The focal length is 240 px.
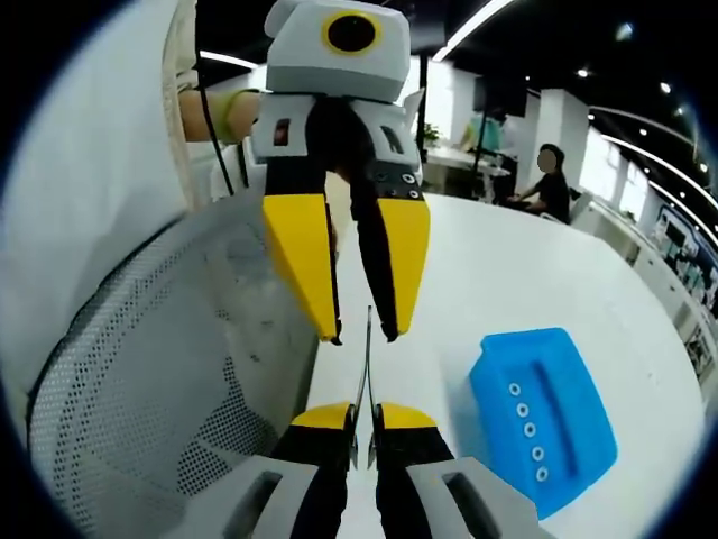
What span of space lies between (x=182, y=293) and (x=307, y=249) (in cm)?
15.2

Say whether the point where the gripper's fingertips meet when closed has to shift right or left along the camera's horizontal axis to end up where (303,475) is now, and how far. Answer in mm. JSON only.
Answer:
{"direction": "left", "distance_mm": 19}

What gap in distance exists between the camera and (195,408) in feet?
0.456

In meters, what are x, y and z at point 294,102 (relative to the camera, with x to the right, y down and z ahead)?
(-0.035, -0.095, 0.091)

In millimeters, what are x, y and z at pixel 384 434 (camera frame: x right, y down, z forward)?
(8, 53, 75)

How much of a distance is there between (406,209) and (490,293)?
30.1 cm

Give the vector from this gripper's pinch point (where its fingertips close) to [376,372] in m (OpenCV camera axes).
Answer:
(0.010, 0.021, 0.096)

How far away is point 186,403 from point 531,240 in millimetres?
716

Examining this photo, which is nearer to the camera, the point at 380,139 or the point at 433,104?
the point at 380,139

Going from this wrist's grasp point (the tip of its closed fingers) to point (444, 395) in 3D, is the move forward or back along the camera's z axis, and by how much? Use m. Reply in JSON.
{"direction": "forward", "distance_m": 0.075}

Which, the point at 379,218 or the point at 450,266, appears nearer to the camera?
the point at 379,218

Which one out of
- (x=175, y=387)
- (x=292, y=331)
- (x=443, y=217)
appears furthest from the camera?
(x=443, y=217)

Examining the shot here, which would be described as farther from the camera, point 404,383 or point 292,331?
point 292,331

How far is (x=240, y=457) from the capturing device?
0.150 m

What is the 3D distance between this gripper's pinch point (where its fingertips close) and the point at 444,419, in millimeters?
107

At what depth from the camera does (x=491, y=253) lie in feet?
1.374

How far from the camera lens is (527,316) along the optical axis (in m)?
0.284

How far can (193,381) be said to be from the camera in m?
0.145

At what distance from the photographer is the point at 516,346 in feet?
0.646

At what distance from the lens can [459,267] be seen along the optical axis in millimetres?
372

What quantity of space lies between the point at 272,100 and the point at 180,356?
187mm

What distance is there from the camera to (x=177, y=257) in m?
0.148

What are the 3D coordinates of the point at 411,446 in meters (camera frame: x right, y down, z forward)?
(0.016, 0.052, 0.065)

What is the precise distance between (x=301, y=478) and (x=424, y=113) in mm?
1034

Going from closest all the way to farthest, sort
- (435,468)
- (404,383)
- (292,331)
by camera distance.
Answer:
(435,468), (404,383), (292,331)

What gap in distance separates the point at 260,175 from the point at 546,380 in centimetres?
31.4

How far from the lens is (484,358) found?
186 millimetres
